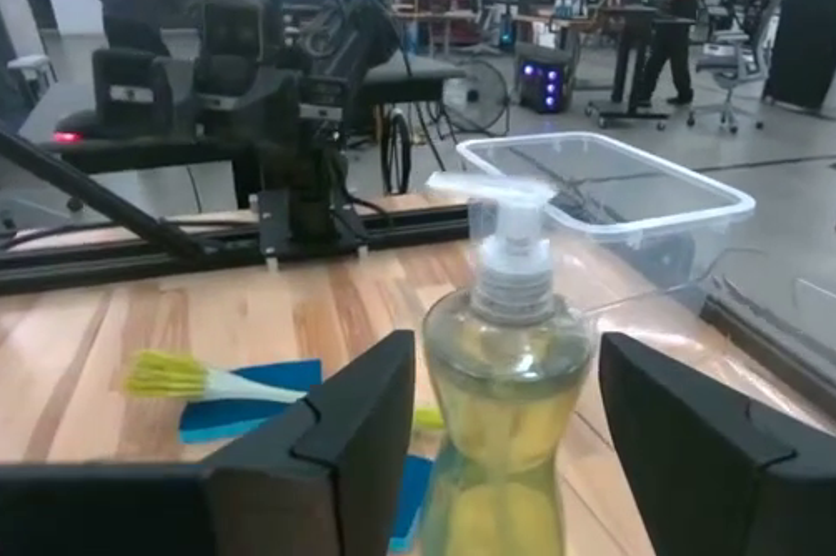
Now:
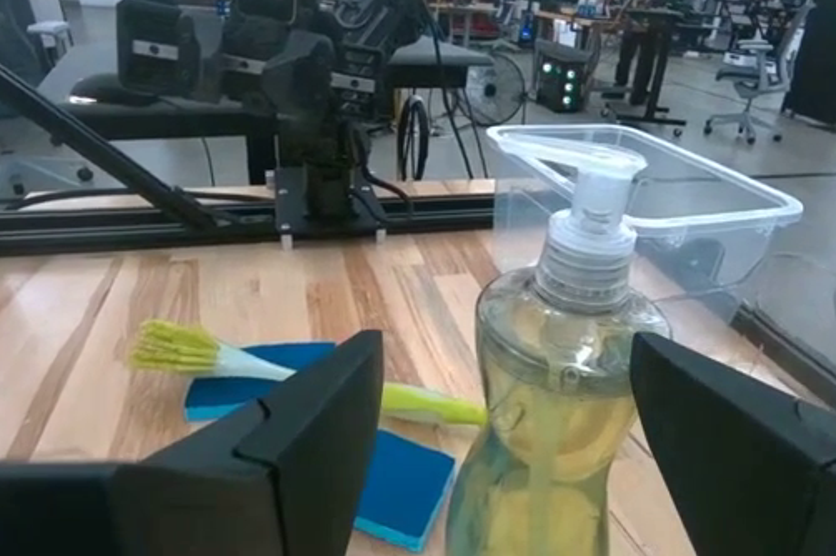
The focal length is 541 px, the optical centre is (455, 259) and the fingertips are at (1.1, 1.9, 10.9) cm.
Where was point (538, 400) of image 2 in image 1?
[484, 407]
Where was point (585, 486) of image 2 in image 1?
[535, 480]
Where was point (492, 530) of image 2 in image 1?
[455, 525]
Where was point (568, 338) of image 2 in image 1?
[506, 349]
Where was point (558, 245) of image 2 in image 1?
[487, 269]
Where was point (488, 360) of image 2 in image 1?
[437, 375]
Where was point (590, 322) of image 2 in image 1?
[522, 333]
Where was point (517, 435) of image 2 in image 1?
[469, 440]
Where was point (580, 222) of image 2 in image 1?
[504, 247]
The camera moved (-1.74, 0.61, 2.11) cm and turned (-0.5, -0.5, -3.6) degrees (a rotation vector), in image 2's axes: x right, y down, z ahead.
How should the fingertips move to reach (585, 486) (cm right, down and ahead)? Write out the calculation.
Same point in image 1: (535, 480)
Lens distortion: small
With the camera's turn undone = (535, 480) rotated by (0.5, 0.5, 3.6) degrees = (526, 479)
Parallax in x = 526 - 585 = -59 px
Pixels from centre = 526 - 455 = 71 px
Depth = (focal length * move right - pixels from centre * move ahead) / parallax = (541 * (-1.74) - 71 * 2.11) / (-59) = (-941.34 - 149.81) / (-59) = -1091.15 / (-59) = 18.5 cm
Right of the camera = (x - centre x) * depth / focal length = (585 - 455) * 18.5 / 541 = 4.4 cm
Down from the camera = (y - centre y) * depth / focal length = (486 - 259) * 18.5 / 541 = 7.8 cm
From the fingertips = (right, down, depth) - fingertips = (4.4, 7.8, 18.5) - (1.1, 1.9, 10.9) = (3.3, 5.9, 7.6) cm
Would closing now pinch that exact spot? no
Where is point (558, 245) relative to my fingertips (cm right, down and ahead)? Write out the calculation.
Same point in image 1: (487, 269)
Lens distortion: small
With the camera's turn undone = (487, 269) rotated by (0.5, 0.5, 3.6) degrees = (491, 266)
Parallax in x = 491 - 558 = -67 px
Pixels from centre = 491 - 455 = 36 px
Depth = (focal length * move right - pixels from centre * move ahead) / parallax = (541 * (-1.74) - 36 * 2.11) / (-67) = (-941.34 - 75.96) / (-67) = -1017.3 / (-67) = 15.2 cm
Right of the camera = (x - centre x) * depth / focal length = (558 - 455) * 15.2 / 541 = 2.9 cm
Down from the camera = (y - centre y) * depth / focal length = (245 - 259) * 15.2 / 541 = -0.4 cm
From the fingertips = (right, down, depth) - fingertips = (2.9, -0.4, 15.2) - (1.1, 1.9, 10.9) = (1.8, -2.3, 4.3) cm
Would closing now pinch that exact spot? no
